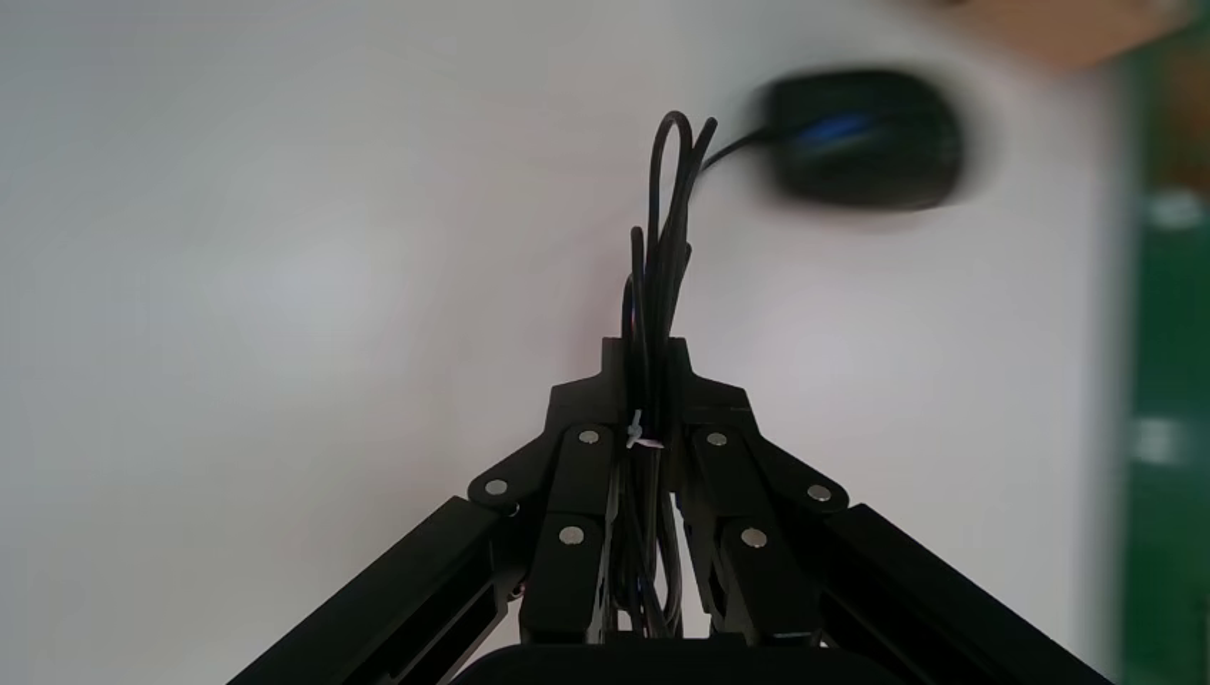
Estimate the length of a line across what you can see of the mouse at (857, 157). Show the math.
Physical size ~ 5.5 cm
Endpoints: (855, 207), (862, 69)
Size in the image = sqrt((862 - 855)**2 + (207 - 69)**2) = 138 px
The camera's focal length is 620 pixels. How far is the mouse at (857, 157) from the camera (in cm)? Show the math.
Distance from the camera = focal length * physical size / size in the image = 620 * 5.5 / 138 = 24.7 cm
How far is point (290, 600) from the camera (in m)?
0.197
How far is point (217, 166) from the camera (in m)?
0.201
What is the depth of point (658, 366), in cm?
14.9
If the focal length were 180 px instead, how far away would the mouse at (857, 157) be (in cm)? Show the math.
Distance from the camera = focal length * physical size / size in the image = 180 * 5.5 / 138 = 7.2 cm
